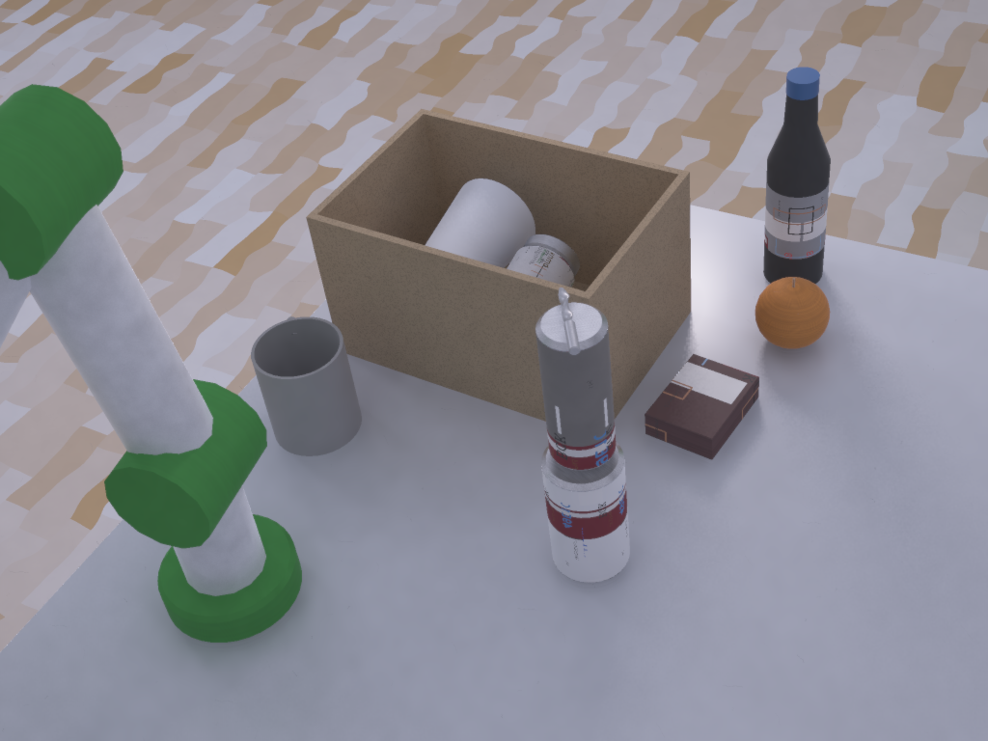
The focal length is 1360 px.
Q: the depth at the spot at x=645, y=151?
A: 2.87m
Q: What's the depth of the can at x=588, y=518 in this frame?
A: 1.08m
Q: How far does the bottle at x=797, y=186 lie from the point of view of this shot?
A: 1.30m
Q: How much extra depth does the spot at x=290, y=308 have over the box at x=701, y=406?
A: 1.37m
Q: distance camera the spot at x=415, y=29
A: 3.36m
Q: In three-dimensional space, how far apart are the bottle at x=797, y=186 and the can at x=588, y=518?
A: 0.43m
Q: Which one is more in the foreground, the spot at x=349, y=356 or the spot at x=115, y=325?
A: The spot at x=115, y=325
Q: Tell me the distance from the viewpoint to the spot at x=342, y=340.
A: 1.25m
